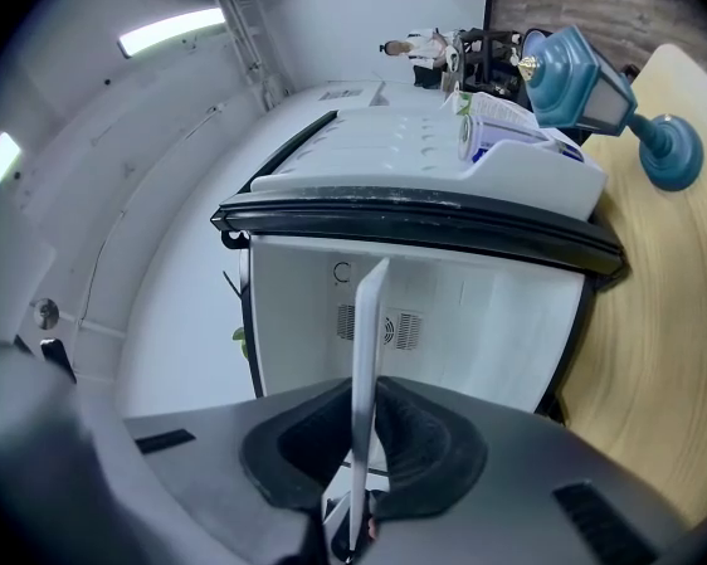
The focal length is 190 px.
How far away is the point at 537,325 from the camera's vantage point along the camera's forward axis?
189 mm

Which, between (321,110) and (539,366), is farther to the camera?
(321,110)

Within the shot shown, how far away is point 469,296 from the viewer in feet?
1.165

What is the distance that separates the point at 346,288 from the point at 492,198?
351 mm

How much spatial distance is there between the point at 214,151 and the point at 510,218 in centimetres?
276.6

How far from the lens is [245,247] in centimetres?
24.2

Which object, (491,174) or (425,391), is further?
(491,174)

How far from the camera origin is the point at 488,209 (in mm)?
114

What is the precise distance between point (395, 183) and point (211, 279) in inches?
49.11

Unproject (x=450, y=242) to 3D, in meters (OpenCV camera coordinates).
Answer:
(0.078, -0.033, 0.139)

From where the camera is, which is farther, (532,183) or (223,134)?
(223,134)

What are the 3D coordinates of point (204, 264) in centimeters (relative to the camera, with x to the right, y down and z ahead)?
(-97.8, -11.3, 108.5)

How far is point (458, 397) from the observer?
6.8 cm

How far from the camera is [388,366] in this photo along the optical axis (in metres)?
0.440

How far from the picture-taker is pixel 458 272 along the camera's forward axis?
356 millimetres

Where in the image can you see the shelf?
(370,331)

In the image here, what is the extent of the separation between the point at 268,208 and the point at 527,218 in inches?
8.94

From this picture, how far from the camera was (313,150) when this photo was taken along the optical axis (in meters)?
0.246
